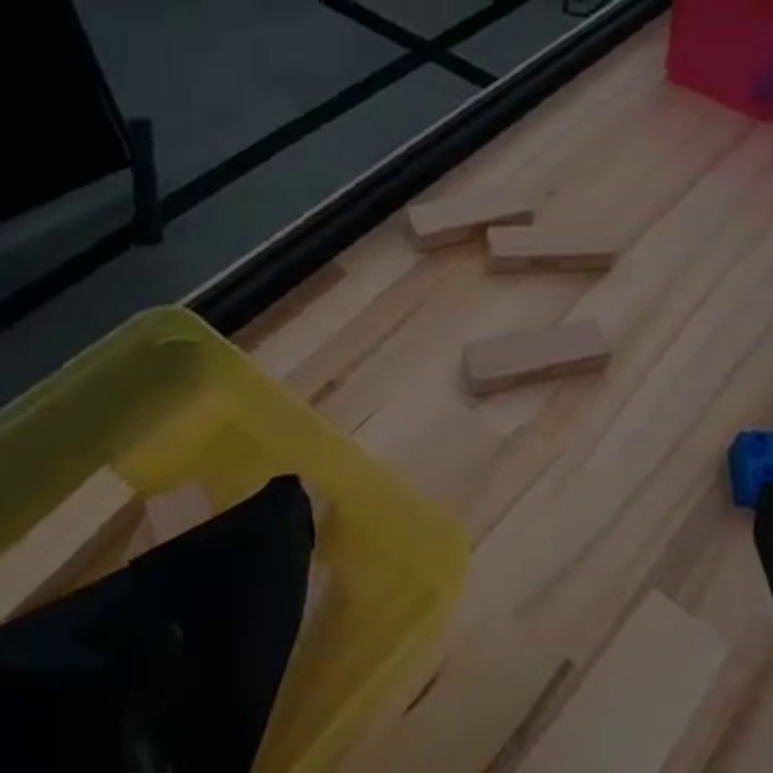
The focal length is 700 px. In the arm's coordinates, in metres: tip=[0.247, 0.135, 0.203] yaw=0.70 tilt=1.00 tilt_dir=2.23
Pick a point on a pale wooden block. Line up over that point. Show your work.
Pale wooden block: at (612, 735)
Spot straight below the gripper: (476, 757)
Offset right in the picture ≈ 0.055 m
Offset up in the picture ≈ 0.009 m
Picture right, in the arm's axes = (cos(yaw), sin(yaw)) = (cos(0.70), sin(0.70)) = (0.765, 0.644)
Picture up, in the arm's axes = (-sin(yaw), cos(yaw)) = (-0.644, 0.765)
Move = offset right × picture right + offset up × picture up = 0.055 × (0.765, 0.644) + 0.009 × (-0.644, 0.765) = (0.036, 0.042) m
Target = tip + move = (0.247, 0.135) + (0.036, 0.042) = (0.283, 0.177) m
Distance to move = √(0.036² + 0.042²) = 0.055 m
Lined up already (within 0.02 m)? 0.055 ≥ 0.02, so no
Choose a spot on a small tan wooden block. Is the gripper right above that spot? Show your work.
Small tan wooden block: at (530, 248)
Spot straight below the gripper: (476, 757)
Offset right in the picture ≈ 0.028 m
Offset up in the picture ≈ 0.266 m
Picture right, in the arm's axes = (cos(yaw), sin(yaw)) = (cos(0.70), sin(0.70)) = (0.765, 0.644)
Picture up, in the arm's axes = (-sin(yaw), cos(yaw)) = (-0.644, 0.765)
Move = offset right × picture right + offset up × picture up = 0.028 × (0.765, 0.644) + 0.266 × (-0.644, 0.765) = (-0.150, 0.222) m
Target = tip + move = (0.247, 0.135) + (-0.150, 0.222) = (0.097, 0.357) m
Distance to move = √((-0.150)² + 0.222²) = 0.268 m
Lined up (within 0.02 m)? 0.268 ≥ 0.02, so no
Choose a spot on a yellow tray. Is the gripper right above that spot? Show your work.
Yellow tray: at (162, 405)
Spot straight below the gripper: (476, 757)
Offset right in the picture ≈ -0.155 m
Offset up in the picture ≈ 0.149 m
Picture right, in the arm's axes = (cos(yaw), sin(yaw)) = (cos(0.70), sin(0.70)) = (0.765, 0.644)
Picture up, in the arm's axes = (-sin(yaw), cos(yaw)) = (-0.644, 0.765)
Move = offset right × picture right + offset up × picture up = -0.155 × (0.765, 0.644) + 0.149 × (-0.644, 0.765) = (-0.215, 0.014) m
Target = tip + move = (0.247, 0.135) + (-0.215, 0.014) = (0.032, 0.149) m
Distance to move = √((-0.215)² + 0.014²) = 0.215 m
Lined up (within 0.02 m)? 0.215 ≥ 0.02, so no
